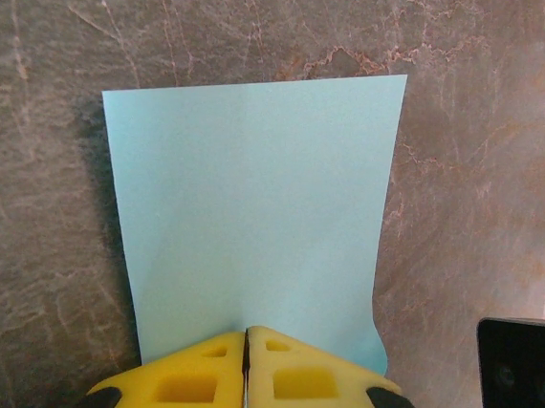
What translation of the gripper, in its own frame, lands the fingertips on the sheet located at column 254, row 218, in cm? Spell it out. zero centimetres right, then three centimetres up, then two centimetres forward
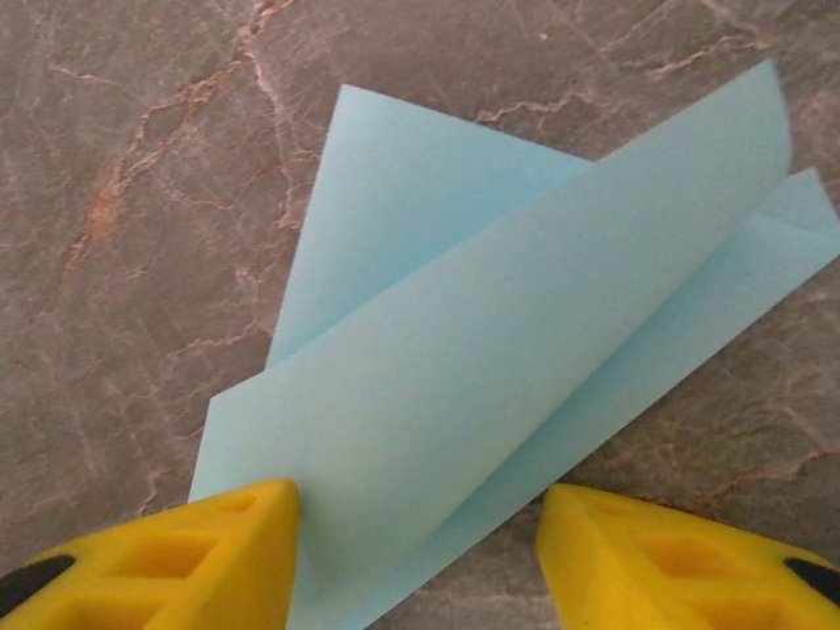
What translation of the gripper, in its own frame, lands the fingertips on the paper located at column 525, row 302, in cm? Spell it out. two centimetres right, then four centimetres up, then one centimetre forward
